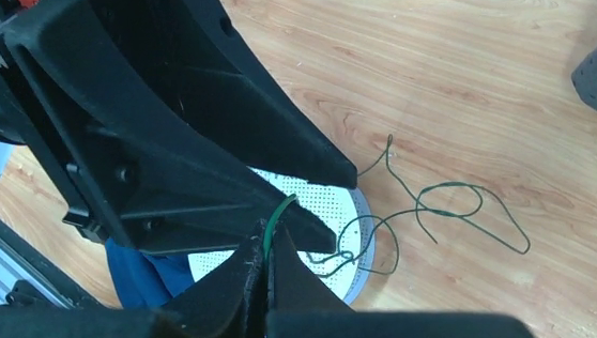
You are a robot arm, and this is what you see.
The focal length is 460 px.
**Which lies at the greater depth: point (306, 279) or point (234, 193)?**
point (234, 193)

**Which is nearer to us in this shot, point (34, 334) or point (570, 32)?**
point (34, 334)

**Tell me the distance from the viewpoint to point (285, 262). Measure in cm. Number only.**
10

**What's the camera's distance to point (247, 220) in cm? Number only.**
17

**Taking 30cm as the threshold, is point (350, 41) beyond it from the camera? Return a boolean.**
True

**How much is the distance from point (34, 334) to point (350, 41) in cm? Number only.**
55

